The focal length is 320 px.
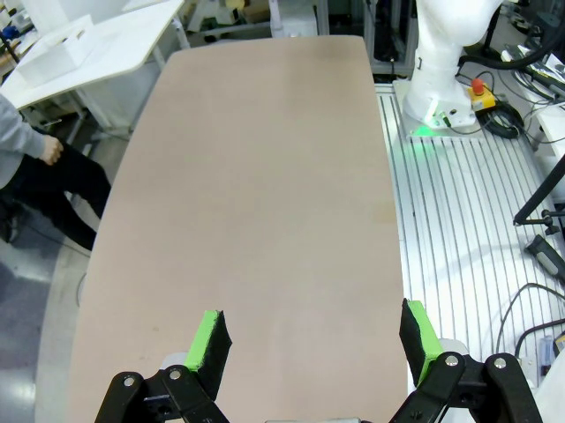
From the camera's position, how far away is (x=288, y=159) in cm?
63.6

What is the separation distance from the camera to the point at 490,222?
0.662 metres

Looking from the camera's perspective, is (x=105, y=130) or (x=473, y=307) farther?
(x=105, y=130)

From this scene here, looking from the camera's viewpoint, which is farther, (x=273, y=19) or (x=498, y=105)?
(x=273, y=19)

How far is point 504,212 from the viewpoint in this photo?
667mm

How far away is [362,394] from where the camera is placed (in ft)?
1.362

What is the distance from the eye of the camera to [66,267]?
1.629m

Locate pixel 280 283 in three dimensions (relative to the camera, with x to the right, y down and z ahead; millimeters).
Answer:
(-7, 106, 516)

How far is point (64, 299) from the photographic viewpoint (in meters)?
1.526

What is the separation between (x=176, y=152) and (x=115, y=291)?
1.081ft

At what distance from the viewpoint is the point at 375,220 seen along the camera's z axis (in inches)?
21.67

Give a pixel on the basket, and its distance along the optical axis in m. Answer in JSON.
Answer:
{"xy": [54, 59], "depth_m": 0.975}

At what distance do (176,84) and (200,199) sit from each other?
0.426 metres

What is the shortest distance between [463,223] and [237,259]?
51.8 centimetres

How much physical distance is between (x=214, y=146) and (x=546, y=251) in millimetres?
799

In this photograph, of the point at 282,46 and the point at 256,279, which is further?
the point at 282,46

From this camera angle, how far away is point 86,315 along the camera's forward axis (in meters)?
0.519

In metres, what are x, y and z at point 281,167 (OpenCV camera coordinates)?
(-0.006, -0.099, 0.628)
